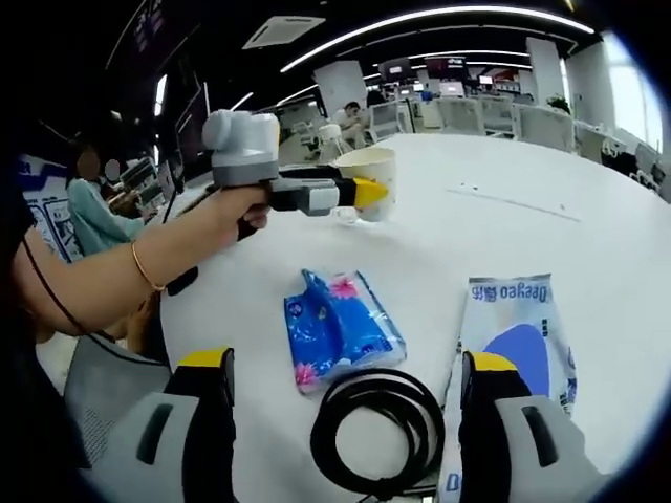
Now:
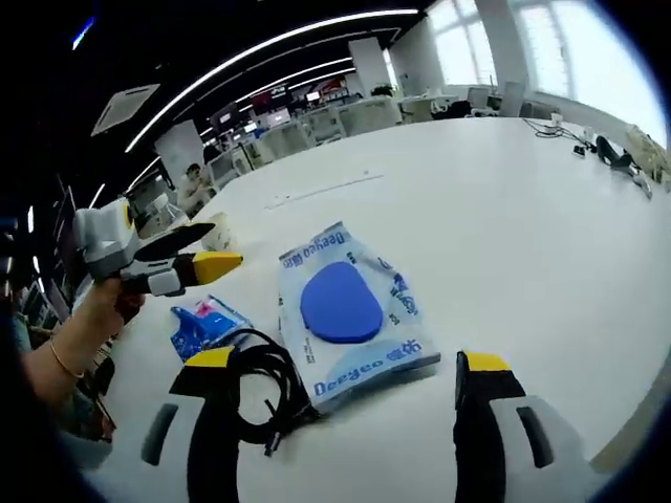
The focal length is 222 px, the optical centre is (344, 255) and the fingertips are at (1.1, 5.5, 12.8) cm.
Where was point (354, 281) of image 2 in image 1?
[540, 362]
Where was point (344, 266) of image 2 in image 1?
[536, 335]
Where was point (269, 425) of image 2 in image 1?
[373, 484]
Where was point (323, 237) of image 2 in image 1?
[528, 284]
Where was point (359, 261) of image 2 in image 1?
[550, 337]
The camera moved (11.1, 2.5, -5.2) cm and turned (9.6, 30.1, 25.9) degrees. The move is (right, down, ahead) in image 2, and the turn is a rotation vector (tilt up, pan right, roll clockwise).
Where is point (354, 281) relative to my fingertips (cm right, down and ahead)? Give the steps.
Same point in image 1: (540, 362)
Lens distortion: too large to triangulate
Estimated depth ≈ 23.5 cm
Right of the camera = (x - centre x) * depth / focal length = (354 - 344) * 23.5 / 222 = 1.1 cm
Down from the camera = (y - centre y) * depth / focal length = (281 - 255) * 23.5 / 222 = 2.8 cm
From the fingertips = (right, down, depth) - fingertips = (1.1, 2.8, 23.5) - (1.1, 5.5, 12.8) = (0.0, -2.7, 10.7) cm
Between the fingers? no
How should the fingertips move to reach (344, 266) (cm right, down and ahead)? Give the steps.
Same point in image 1: (536, 335)
Lens distortion: too large to triangulate
Estimated depth ≈ 25.7 cm
Right of the camera = (x - centre x) * depth / focal length = (344 - 344) * 25.7 / 222 = 0.0 cm
Down from the camera = (y - centre y) * depth / focal length = (266 - 255) * 25.7 / 222 = 1.3 cm
From the fingertips = (right, down, depth) - fingertips = (0.0, 1.3, 25.7) - (1.1, 5.5, 12.8) = (-1.1, -4.2, 12.9) cm
Between the fingers? no
